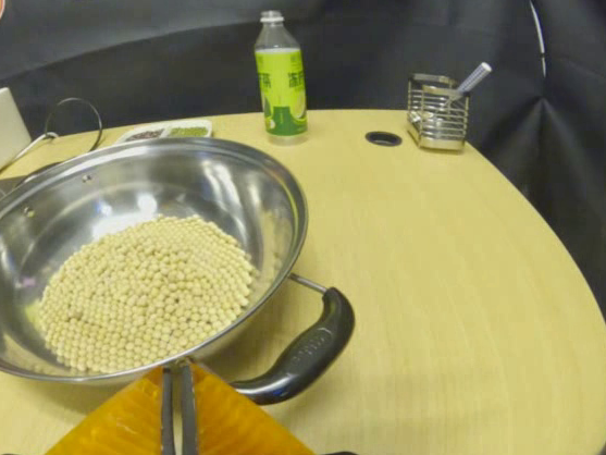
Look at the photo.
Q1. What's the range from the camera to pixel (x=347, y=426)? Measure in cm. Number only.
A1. 17.5

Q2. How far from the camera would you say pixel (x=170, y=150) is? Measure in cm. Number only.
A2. 30.8

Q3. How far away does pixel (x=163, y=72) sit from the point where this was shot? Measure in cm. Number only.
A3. 64.9

